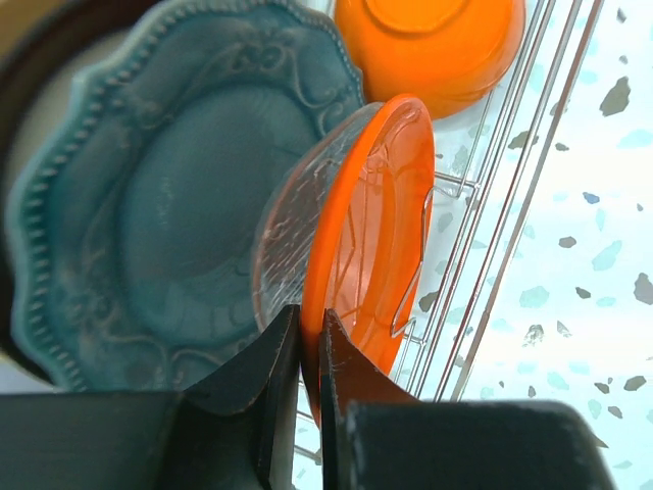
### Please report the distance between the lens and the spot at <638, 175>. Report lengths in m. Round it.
0.25 meters

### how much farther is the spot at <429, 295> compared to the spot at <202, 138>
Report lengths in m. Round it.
0.12 meters

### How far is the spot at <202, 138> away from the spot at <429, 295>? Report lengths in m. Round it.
0.19 meters

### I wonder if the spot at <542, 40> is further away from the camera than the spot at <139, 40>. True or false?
true

